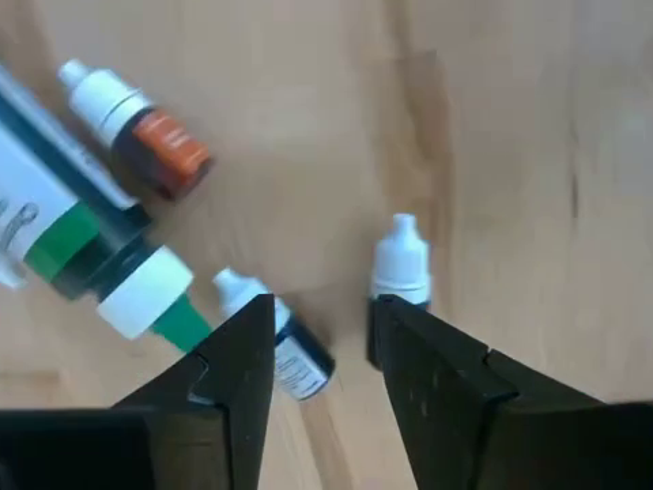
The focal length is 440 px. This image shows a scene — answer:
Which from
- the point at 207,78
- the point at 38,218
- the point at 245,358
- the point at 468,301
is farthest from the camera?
the point at 468,301

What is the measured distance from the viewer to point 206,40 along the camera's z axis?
0.126 metres

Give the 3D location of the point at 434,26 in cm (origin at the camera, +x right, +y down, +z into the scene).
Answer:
(2.9, -6.0, 12.3)

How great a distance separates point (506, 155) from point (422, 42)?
0.134ft

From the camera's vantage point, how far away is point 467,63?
4.97 inches

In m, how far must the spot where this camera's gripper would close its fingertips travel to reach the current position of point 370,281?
0.040

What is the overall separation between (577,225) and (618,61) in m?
0.046

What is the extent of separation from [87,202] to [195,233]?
0.124ft

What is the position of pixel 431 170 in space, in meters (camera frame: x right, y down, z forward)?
(0.031, -0.022, 0.136)

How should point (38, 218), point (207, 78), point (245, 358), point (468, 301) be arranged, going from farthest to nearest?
point (468, 301) > point (207, 78) > point (38, 218) > point (245, 358)

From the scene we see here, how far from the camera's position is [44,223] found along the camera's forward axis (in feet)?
0.356

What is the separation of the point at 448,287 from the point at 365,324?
0.098 feet

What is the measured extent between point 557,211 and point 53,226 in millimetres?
143

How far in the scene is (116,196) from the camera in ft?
0.392

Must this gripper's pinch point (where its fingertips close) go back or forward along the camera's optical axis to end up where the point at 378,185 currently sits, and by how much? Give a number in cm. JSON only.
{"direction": "forward", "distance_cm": 2.8}

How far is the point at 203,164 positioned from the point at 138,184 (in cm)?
2.9

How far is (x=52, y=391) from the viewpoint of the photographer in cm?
16.6

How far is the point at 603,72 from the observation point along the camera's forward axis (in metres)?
0.126

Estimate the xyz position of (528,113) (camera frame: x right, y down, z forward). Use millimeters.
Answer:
(57, -37, 130)

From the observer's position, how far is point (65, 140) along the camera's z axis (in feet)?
0.384

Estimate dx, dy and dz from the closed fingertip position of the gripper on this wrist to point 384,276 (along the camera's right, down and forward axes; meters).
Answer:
(0.015, -0.009, 0.025)

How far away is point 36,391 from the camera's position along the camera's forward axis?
166mm

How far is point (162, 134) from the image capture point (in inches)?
4.66

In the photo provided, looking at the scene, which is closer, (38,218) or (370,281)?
(38,218)

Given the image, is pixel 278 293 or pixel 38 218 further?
pixel 278 293

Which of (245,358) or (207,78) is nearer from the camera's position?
(245,358)

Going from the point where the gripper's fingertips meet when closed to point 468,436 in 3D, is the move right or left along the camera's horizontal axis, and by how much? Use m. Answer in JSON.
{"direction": "right", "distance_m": 0.019}
